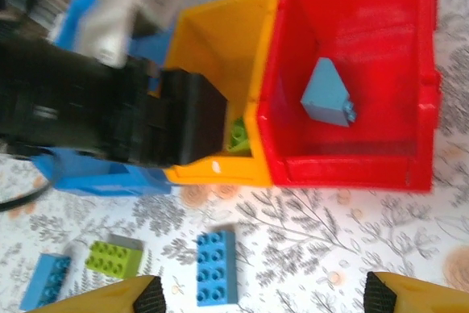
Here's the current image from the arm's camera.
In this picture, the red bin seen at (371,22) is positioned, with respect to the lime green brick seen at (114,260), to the right.
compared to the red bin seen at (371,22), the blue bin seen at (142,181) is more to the left in this shot.
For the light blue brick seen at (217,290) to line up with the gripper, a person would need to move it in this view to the right.
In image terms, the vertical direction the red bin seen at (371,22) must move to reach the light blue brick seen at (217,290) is down.
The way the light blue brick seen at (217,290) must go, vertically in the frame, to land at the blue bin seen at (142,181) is up.
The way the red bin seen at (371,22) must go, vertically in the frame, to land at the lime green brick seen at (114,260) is down.
